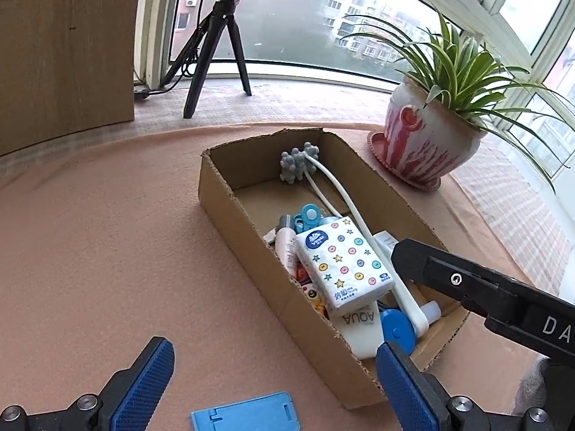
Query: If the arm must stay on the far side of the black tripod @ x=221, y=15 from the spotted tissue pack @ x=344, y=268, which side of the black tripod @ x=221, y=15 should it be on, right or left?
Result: left
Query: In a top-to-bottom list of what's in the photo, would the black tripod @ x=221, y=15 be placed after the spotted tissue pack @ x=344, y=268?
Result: no
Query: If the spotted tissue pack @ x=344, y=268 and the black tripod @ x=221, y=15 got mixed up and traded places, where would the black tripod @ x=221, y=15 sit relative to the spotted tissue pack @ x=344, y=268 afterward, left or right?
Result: right
